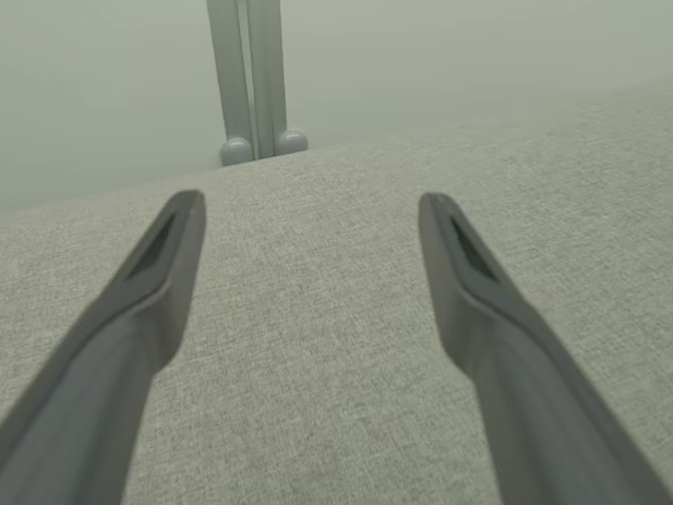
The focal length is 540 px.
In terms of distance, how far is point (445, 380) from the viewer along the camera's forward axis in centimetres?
20.1

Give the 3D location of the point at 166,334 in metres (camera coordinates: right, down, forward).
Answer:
(-0.026, 0.012, 0.081)

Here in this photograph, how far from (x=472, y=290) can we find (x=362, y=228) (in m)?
0.191

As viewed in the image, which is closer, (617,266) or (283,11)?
(617,266)

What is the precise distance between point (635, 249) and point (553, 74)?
58.3 centimetres

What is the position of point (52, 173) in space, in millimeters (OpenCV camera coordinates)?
(-325, -89, 582)

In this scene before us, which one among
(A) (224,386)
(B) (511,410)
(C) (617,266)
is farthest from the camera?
(C) (617,266)

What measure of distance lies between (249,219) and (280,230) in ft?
0.072

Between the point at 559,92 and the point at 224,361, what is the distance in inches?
28.96

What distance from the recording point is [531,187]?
302mm

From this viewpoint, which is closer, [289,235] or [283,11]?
[289,235]

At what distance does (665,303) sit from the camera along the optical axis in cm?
23.0

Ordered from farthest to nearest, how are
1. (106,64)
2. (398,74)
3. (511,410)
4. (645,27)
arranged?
(645,27) → (398,74) → (106,64) → (511,410)

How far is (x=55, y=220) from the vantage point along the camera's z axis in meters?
0.291

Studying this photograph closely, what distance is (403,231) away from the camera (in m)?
0.270

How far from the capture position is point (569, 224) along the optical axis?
27.4 centimetres

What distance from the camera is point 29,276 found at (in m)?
0.248

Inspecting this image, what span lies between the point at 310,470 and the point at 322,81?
531mm

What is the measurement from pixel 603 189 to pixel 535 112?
0.121 metres

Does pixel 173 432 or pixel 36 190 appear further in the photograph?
pixel 36 190

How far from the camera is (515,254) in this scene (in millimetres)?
254

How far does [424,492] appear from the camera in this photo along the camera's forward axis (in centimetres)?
17.0

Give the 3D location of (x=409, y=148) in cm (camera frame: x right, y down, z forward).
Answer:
(4.8, -6.9, 34.9)
